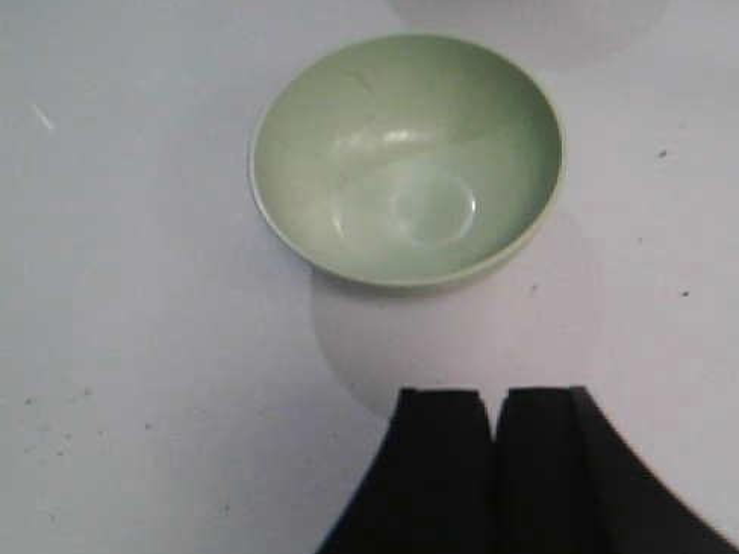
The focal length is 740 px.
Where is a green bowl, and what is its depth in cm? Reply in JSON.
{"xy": [405, 159], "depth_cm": 39.2}
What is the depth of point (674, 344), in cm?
34.3
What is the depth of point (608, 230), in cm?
37.2
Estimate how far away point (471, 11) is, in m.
0.45
